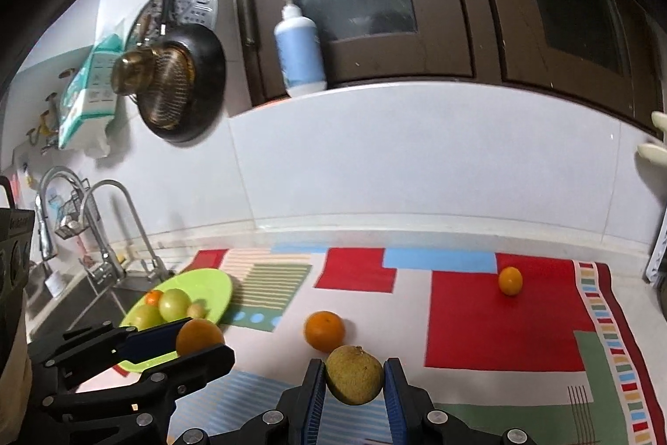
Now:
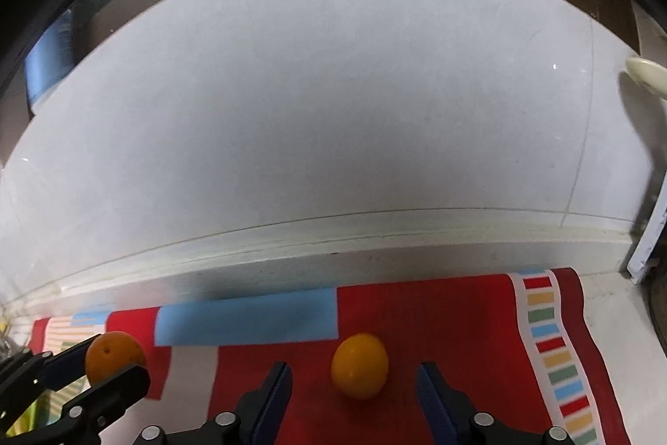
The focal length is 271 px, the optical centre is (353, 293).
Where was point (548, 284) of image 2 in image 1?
[591, 267]
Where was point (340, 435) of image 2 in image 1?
[502, 308]
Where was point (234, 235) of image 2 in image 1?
[445, 217]
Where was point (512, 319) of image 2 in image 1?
[573, 279]
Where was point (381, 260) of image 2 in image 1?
[515, 242]
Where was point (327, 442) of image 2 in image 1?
[497, 310]
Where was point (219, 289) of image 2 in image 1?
[430, 244]
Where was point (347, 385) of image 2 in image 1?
[507, 284]
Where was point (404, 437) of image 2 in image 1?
[529, 312]
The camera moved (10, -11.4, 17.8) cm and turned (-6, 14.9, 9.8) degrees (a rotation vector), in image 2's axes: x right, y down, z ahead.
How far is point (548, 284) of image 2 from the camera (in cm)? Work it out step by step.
Same point in image 1: (591, 267)
Lens distortion: too large to triangulate
Depth ≈ 16.7 cm
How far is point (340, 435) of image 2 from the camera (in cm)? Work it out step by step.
Same point in image 1: (502, 308)
Lens distortion: too large to triangulate
Depth ≈ 13.4 cm
